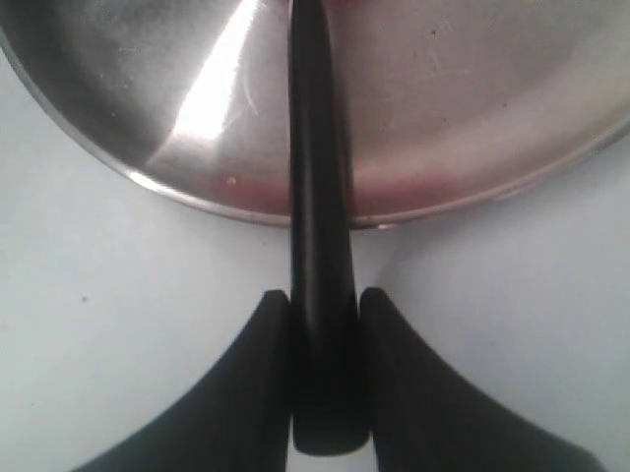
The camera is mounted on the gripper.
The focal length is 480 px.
Find the depth of the spot at column 594, row 53. I need it in mm. Answer in JSON.
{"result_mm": 153}
Determine whether the spot at column 327, row 39 is located at a distance greater than 60mm from the camera. Answer in JSON.
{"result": true}
The spot at column 370, row 250 is how far from the camera? I need it in mm. Answer in JSON.
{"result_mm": 157}
